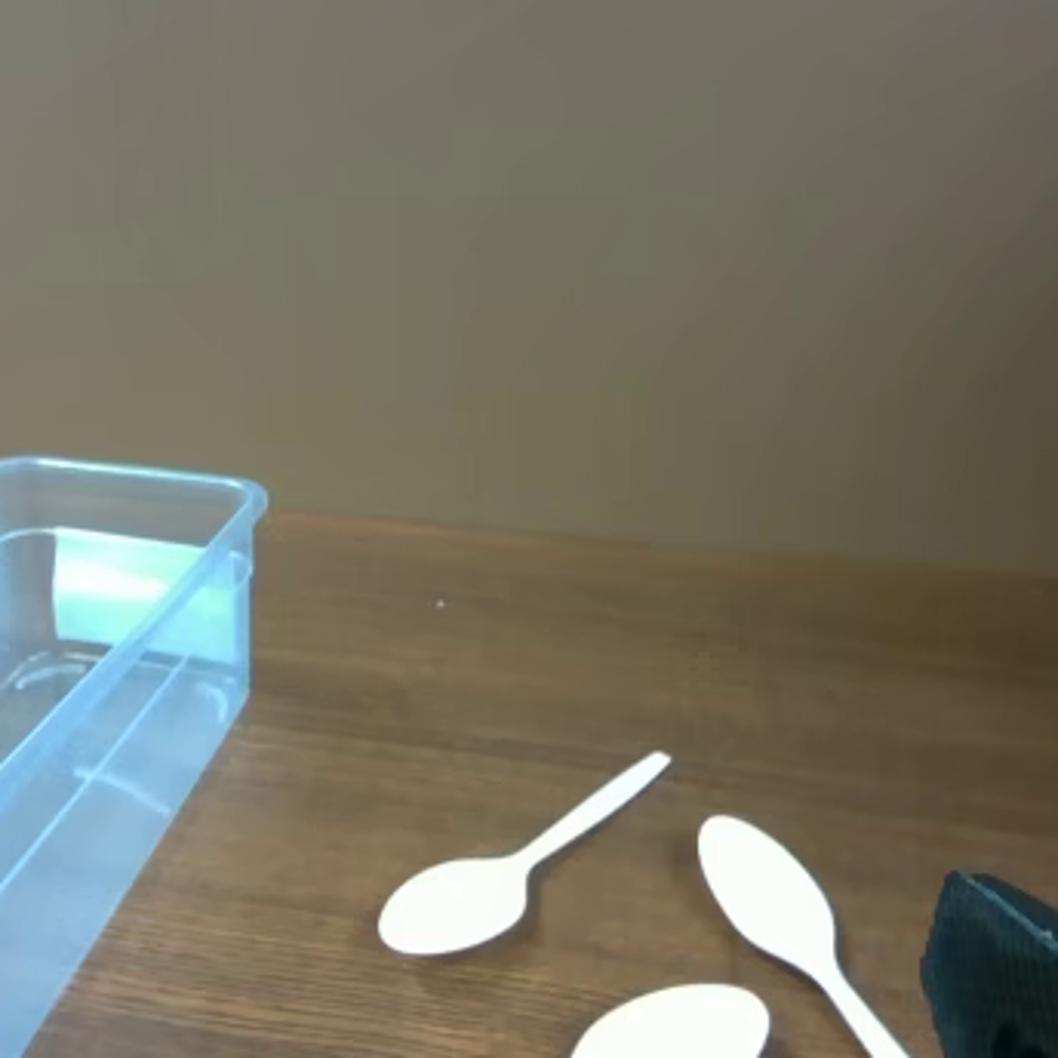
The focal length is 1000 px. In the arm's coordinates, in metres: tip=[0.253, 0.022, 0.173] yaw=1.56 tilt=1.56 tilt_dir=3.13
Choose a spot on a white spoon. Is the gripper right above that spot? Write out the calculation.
White spoon: pixel (456, 905)
Going straight down, the gripper lands: below the picture
Error right in the picture: about 0.012 m
Error up in the picture: about 0.183 m
Picture right, in the arm's axes = (cos(yaw), sin(yaw)) = (cos(1.56), sin(1.56)) = (0.011, 1.000)
Picture up, in the arm's axes = (-sin(yaw), cos(yaw)) = (-1.000, 0.011)
Move = error right * picture right + error up * picture up = 0.012 * (0.011, 1.000) + 0.183 * (-1.000, 0.011) = (-0.183, 0.014) m
New position = tip + move = (0.253, 0.022) + (-0.183, 0.014) = (0.070, 0.036) m
Length of the move = sqrt((-0.183)^2 + 0.014^2) = 0.184 m
Lined up (within 0.02 m)? 0.184 >= 0.02, so no
